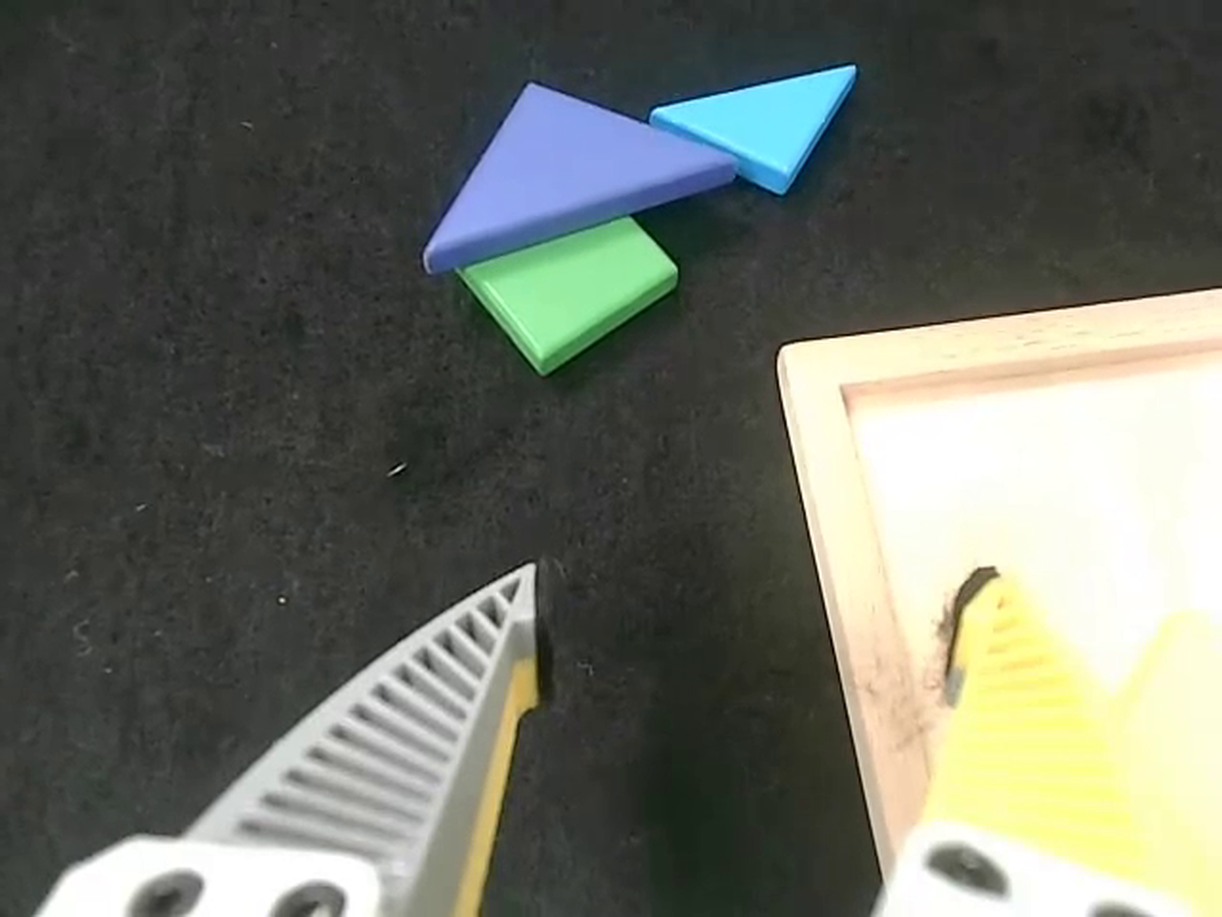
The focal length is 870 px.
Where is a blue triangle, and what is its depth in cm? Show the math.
Position in the image: (764, 125)
Opposite edges: (751, 87), (775, 194)
Size in pixels = sqrt((775 - 751)^2 + (194 - 87)^2) = 110 px
True size: about 2.4 cm
Distance = focal length * true size / size in pixels = 870 * 2.4 / 110 = 19.0 cm
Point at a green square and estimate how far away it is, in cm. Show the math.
Position in the image: (569, 287)
Opposite edges: (501, 324), (643, 228)
Size in pixels = sqrt((643 - 501)^2 + (324 - 228)^2) = 171 px
True size: about 3.5 cm
Distance = focal length * true size / size in pixels = 870 * 3.5 / 171 = 17.8 cm
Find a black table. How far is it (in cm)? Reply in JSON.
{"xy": [231, 480], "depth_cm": 17.1}
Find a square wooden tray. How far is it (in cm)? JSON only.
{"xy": [831, 497], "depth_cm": 16.2}
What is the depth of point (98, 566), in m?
0.166
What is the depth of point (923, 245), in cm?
18.4
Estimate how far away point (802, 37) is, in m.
0.202
